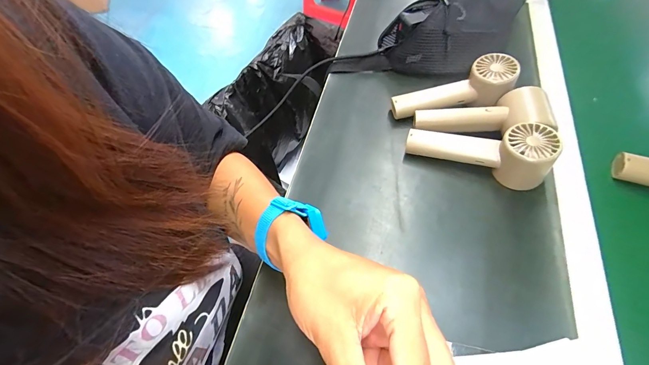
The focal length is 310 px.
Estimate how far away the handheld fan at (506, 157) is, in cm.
37.6
